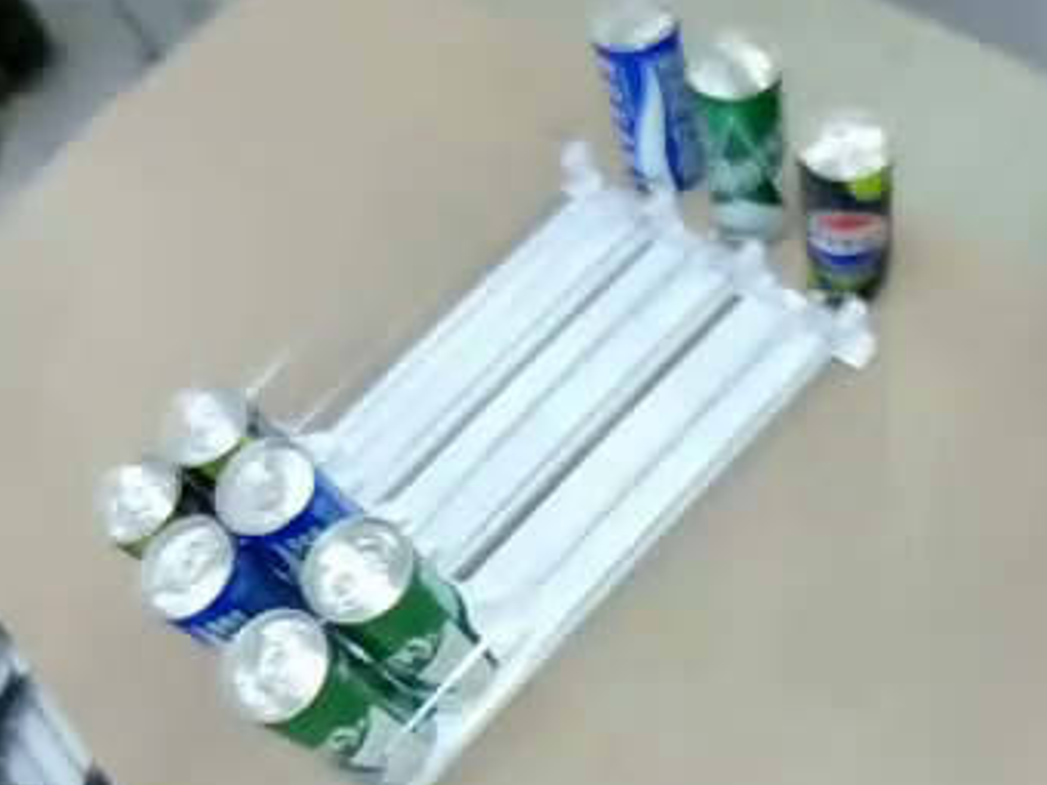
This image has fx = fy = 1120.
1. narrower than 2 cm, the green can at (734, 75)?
No.
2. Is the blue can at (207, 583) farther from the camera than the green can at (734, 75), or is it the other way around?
The green can.
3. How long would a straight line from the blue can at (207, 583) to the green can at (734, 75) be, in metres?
0.381 m.
